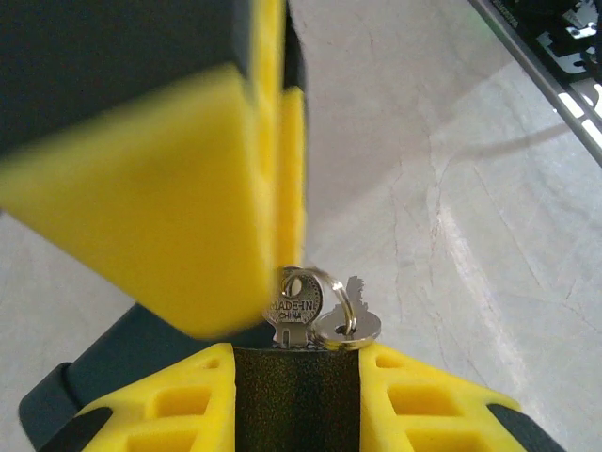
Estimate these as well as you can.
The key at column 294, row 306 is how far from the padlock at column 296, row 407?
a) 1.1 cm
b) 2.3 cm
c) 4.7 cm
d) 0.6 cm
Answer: b
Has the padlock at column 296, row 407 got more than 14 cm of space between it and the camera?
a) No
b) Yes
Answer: a
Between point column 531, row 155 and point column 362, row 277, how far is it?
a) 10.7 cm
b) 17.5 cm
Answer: b
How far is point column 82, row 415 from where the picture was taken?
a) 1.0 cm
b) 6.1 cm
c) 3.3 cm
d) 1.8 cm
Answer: b
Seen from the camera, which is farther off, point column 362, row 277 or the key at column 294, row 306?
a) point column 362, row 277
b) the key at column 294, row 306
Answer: a
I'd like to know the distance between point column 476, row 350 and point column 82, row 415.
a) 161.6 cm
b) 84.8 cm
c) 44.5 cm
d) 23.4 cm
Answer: d
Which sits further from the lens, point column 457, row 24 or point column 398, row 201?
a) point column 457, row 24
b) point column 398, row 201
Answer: a
